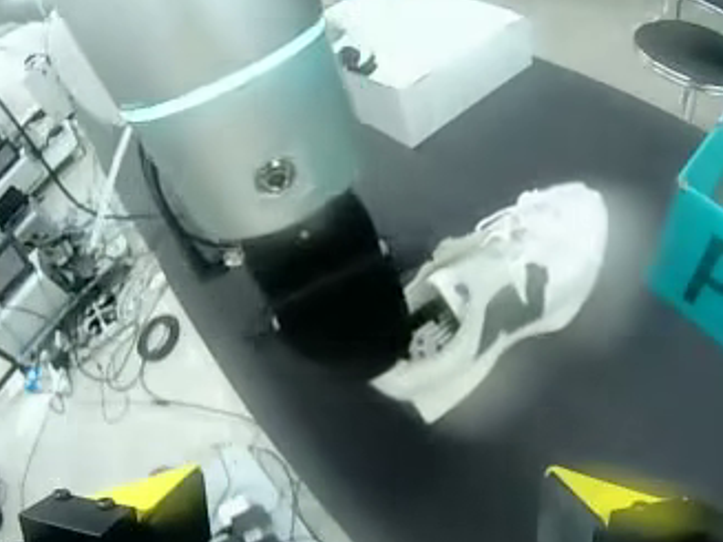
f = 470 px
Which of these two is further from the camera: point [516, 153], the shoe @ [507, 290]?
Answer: Point [516, 153].
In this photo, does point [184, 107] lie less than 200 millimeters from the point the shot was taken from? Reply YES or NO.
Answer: YES
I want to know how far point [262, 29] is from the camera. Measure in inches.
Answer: The camera is 5.8 inches from point [262, 29].
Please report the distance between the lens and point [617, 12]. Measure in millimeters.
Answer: It's about 2079 millimeters away.
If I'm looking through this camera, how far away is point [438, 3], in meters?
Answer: It's roughly 0.758 meters from the lens.
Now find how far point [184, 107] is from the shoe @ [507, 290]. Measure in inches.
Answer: Estimated: 11.7 inches.
